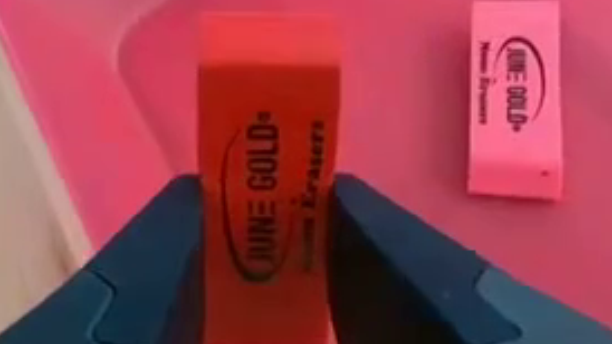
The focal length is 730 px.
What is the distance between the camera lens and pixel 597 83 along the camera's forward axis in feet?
0.625

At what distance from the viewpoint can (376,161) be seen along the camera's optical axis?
0.193 meters

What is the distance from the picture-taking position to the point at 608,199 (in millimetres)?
182

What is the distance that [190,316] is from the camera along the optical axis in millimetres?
81

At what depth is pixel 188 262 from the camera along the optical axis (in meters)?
0.078

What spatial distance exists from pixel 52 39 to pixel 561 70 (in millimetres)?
131

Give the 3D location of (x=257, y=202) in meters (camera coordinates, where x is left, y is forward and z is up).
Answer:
(0.007, 0.100, -0.004)

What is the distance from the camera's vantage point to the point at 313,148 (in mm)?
98

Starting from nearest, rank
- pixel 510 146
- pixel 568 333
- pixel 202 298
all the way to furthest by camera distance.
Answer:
pixel 568 333, pixel 202 298, pixel 510 146

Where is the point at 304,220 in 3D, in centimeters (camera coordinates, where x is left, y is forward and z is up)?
(0.1, 10.2, -0.6)

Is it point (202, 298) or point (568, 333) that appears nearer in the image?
point (568, 333)

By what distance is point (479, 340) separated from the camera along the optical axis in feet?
0.216

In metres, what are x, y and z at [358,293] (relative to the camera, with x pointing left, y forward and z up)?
(-0.006, 0.091, -0.014)

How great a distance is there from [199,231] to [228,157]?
0.046ft

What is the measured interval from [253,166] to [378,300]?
0.025 metres

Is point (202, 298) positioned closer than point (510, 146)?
Yes

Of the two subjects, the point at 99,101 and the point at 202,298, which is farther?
the point at 99,101

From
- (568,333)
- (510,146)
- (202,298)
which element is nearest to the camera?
(568,333)

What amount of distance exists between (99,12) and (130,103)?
0.029 m

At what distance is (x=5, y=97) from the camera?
21.7cm

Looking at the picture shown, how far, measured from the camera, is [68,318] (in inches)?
2.51

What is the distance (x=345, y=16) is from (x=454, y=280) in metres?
0.142

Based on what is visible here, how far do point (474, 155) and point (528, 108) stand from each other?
1.8cm
